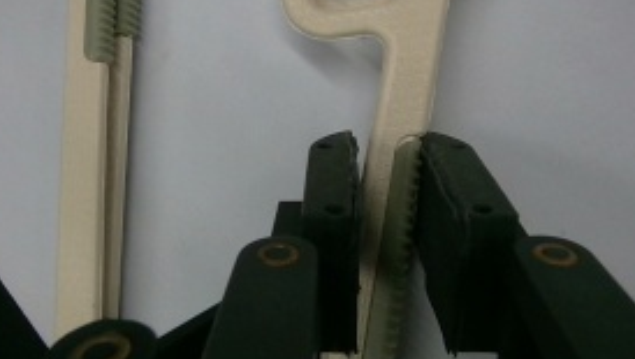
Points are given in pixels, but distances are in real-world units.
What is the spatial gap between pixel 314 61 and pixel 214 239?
0.159ft

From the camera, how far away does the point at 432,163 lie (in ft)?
0.272

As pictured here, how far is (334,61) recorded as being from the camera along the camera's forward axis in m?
0.117

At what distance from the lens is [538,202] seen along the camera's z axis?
0.336 ft

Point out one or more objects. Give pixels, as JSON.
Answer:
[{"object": "hanger", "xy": [409, 28]}]

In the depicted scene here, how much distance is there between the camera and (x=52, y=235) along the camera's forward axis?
135mm

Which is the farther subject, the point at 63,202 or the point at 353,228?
the point at 63,202

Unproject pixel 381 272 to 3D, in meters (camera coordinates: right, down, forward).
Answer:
(0.011, 0.016, 0.089)

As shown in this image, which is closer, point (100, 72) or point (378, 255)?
point (378, 255)

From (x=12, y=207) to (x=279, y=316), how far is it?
0.112m

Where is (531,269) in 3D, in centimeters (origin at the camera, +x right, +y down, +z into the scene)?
(2.8, 1.2, 6.4)

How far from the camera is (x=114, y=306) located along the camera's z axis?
4.94 inches

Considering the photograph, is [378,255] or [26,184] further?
[26,184]

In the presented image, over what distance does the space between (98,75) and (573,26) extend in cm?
11.2

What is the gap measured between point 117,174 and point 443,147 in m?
0.083

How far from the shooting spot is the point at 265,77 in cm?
12.2

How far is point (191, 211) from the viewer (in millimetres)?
124

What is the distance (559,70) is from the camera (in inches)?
4.08
